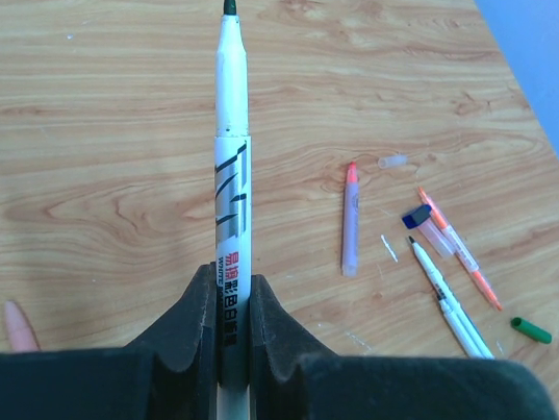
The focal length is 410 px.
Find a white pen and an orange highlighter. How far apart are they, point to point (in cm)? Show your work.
White pen: pixel (232, 138), depth ≈ 10.4 cm
Orange highlighter: pixel (463, 252), depth ≈ 37.6 cm
Offset across the image ≈ 21.7 cm
Depth offset = 37.6 - 10.4 = 27.2 cm
Distance = sqrt(offset across the image^2 + depth offset^2) = sqrt(21.7^2 + 27.2^2) = 34.8 cm
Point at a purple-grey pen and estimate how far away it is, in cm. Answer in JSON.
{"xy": [350, 228], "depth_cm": 32.4}
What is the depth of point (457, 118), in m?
0.466
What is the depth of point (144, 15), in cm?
31.8
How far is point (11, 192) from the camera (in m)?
0.232
